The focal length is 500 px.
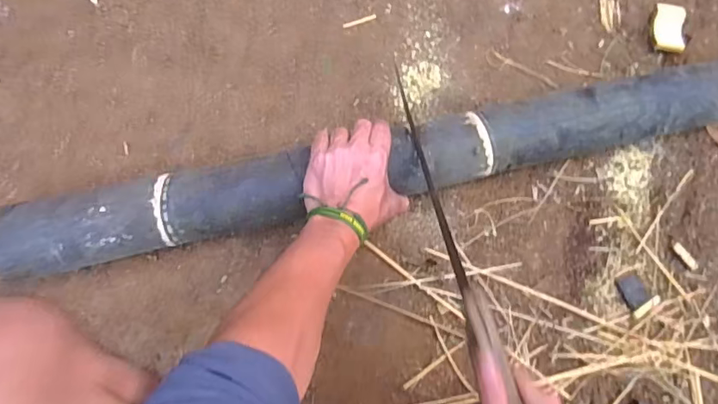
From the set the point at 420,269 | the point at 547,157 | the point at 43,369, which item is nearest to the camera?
the point at 43,369

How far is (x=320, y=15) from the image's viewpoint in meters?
0.61

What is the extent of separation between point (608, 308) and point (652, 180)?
182 millimetres

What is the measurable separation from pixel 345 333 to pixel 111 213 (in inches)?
11.83

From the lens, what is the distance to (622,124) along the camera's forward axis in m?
0.57

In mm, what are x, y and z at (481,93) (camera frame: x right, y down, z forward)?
(161, -141, 633)

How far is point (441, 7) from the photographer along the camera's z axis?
62.2 cm

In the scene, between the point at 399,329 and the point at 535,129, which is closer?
the point at 535,129

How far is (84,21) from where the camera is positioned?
1.971ft

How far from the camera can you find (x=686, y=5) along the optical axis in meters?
0.64

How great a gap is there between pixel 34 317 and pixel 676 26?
0.74m

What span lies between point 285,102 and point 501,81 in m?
0.28

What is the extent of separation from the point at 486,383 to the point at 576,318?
0.30 m

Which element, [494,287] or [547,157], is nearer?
[547,157]

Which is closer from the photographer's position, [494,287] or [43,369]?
[43,369]

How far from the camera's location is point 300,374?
369mm

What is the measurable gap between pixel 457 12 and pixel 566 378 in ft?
1.63

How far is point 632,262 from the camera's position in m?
0.66

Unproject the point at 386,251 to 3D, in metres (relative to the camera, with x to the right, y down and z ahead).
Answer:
(0.036, 0.060, 0.637)

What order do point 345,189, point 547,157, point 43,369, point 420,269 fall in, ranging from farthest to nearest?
point 420,269 → point 547,157 → point 345,189 → point 43,369

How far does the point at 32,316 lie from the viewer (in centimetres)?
27.3

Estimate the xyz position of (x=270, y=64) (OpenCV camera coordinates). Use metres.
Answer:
(-0.106, -0.170, 0.615)

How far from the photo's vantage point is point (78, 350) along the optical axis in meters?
0.30
